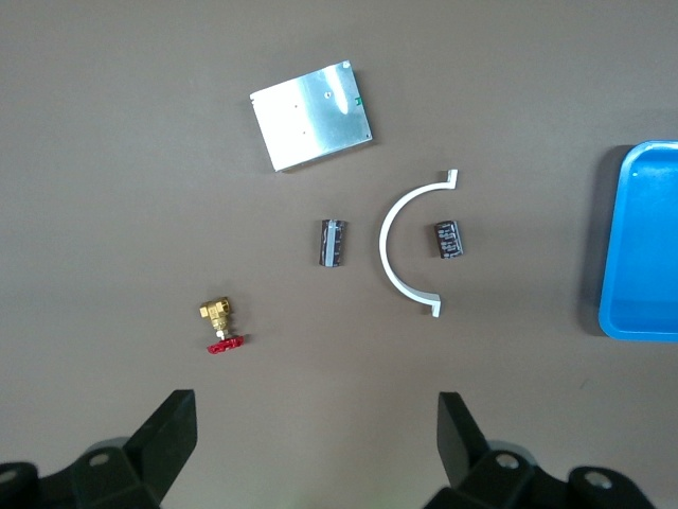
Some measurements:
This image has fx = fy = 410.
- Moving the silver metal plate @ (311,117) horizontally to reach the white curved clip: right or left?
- right
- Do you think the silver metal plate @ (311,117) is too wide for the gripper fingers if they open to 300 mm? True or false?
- false
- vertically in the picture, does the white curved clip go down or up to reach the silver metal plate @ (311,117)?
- up
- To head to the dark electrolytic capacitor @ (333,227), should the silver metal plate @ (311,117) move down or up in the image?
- down
